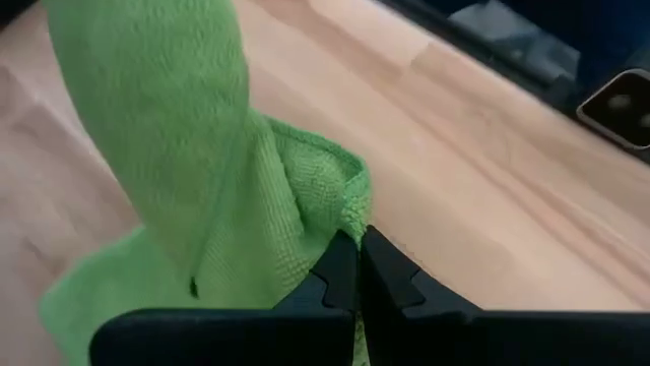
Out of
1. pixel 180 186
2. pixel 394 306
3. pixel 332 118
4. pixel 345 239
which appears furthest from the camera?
pixel 332 118

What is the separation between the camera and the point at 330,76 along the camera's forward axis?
0.24 m

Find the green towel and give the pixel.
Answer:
(344, 207)

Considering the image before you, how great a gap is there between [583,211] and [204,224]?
21.1cm

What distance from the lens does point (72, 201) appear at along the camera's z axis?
0.23 m

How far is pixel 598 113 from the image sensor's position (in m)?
0.19

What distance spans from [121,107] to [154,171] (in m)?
0.03

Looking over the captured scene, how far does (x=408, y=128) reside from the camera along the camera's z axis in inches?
8.71

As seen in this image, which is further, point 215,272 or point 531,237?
point 531,237

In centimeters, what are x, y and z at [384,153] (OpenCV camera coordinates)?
(3.8, -2.2, 21.8)

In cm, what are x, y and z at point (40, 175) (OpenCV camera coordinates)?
(-20.7, -0.8, 23.4)

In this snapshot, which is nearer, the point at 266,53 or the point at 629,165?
the point at 629,165

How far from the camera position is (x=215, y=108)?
11.8cm

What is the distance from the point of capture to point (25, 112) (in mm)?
250

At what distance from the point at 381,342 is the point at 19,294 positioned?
0.830ft

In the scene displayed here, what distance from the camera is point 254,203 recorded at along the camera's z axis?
121 millimetres

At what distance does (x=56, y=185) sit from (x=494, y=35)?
0.33m

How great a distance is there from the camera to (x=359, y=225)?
3.86 inches
